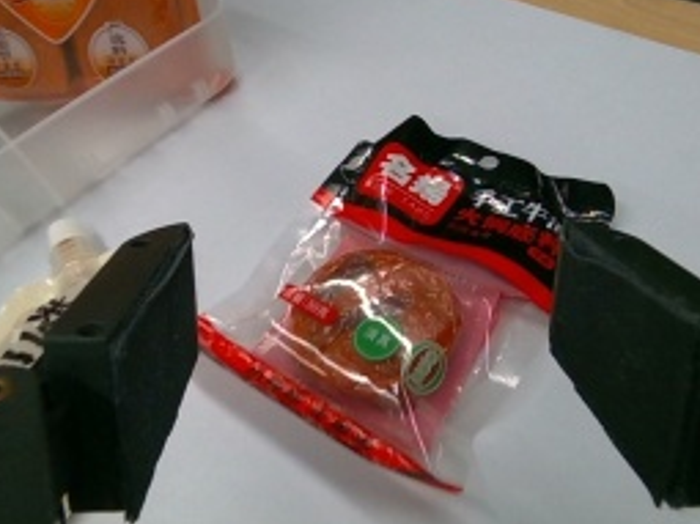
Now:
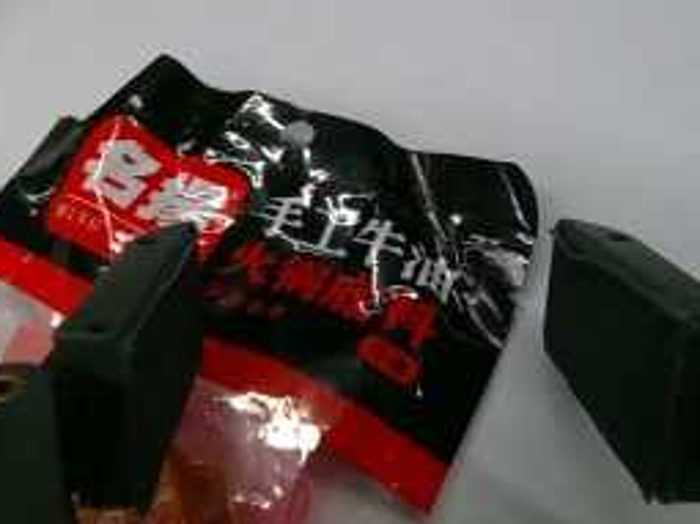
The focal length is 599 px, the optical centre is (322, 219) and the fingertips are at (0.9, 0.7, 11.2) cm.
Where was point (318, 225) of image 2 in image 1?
[502, 203]
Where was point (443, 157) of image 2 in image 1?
[567, 180]
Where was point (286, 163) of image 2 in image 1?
[484, 174]
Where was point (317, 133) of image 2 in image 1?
[500, 162]
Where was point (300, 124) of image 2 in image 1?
[491, 157]
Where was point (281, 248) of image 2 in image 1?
[484, 211]
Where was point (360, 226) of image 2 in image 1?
[525, 205]
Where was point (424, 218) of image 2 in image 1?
[556, 205]
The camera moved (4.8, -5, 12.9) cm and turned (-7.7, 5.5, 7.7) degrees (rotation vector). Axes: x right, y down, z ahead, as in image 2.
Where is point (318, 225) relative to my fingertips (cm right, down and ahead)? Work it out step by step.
In image 1: (502, 203)
Lens distortion: small
Without the rotation = (502, 203) rotated by (7.7, -5.5, -7.7) degrees = (434, 103)
Shift in y = 103 - 225 = -122 px
Pixels from centre = 103 - 219 = -116 px
Depth = (focal length * move down - pixels from centre * move ahead) / shift = (599 * (-5) - (-116) * 12.9) / (-122) = (-2995 - (-1496.4)) / (-122) = -1498.6 / (-122) = 12.3 cm
Right of the camera = (x - centre x) * depth / focal length = (318 - 322) * 12.3 / 599 = -0.1 cm
Down from the camera = (y - centre y) * depth / focal length = (225 - 219) * 12.3 / 599 = 0.1 cm
Offset = (right, down, depth) - fingertips = (-0.1, 0.1, 12.3) - (0.9, 0.7, 11.2) = (-1.0, -0.6, 1.1) cm
Between the fingers? maybe
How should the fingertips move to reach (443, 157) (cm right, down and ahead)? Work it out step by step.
In image 1: (567, 180)
Lens distortion: small
Without the rotation = (567, 180) rotated by (7.7, -5.5, -7.7) degrees = (494, 72)
Shift in y = 72 - 157 = -85 px
Pixels from centre = 72 - 219 = -147 px
Depth = (focal length * move down - pixels from centre * move ahead) / shift = (599 * (-5) - (-147) * 12.9) / (-85) = (-2995 - (-1896.3)) / (-85) = -1098.7 / (-85) = 12.9 cm
Right of the camera = (x - centre x) * depth / focal length = (443 - 322) * 12.9 / 599 = 2.6 cm
Down from the camera = (y - centre y) * depth / focal length = (157 - 219) * 12.9 / 599 = -1.3 cm
Offset = (right, down, depth) - fingertips = (2.6, -1.3, 12.9) - (0.9, 0.7, 11.2) = (1.7, -2.0, 1.7) cm
Between the fingers? no
